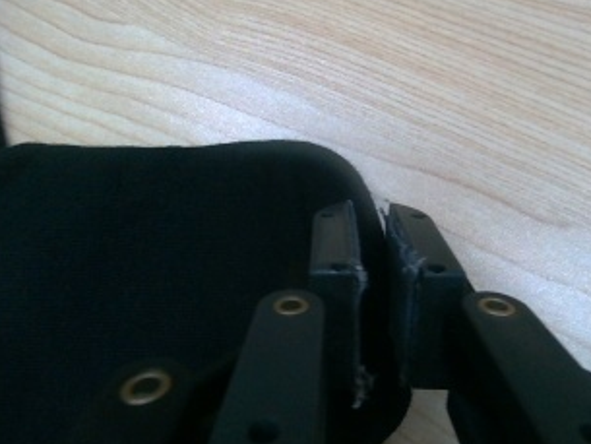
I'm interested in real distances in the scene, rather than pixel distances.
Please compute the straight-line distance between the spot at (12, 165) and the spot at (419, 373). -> 10.9 centimetres
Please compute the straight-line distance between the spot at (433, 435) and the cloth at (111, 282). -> 7.8 centimetres
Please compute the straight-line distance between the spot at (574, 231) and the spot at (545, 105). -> 4.1 centimetres
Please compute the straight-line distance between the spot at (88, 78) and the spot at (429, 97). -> 11.1 centimetres
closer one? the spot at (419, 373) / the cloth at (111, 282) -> The spot at (419, 373)
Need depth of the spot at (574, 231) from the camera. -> 10.9 centimetres
